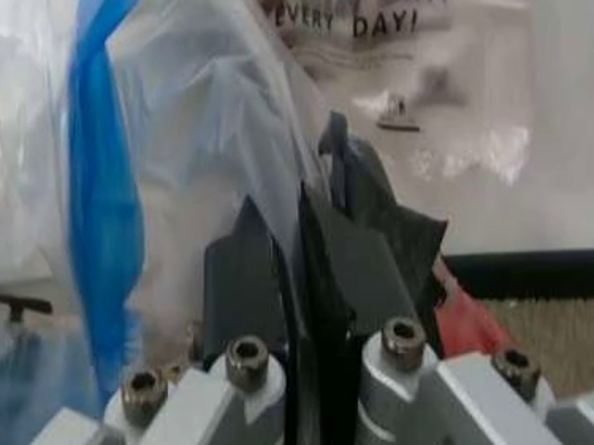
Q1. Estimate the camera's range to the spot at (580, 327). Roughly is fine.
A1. 0.54m

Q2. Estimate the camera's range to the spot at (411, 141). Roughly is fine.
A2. 0.45m

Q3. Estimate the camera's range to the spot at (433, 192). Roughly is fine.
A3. 0.53m

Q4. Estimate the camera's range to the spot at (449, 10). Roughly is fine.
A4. 0.37m

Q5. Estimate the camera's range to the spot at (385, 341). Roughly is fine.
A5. 0.09m

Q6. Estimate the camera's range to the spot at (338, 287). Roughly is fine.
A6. 0.11m

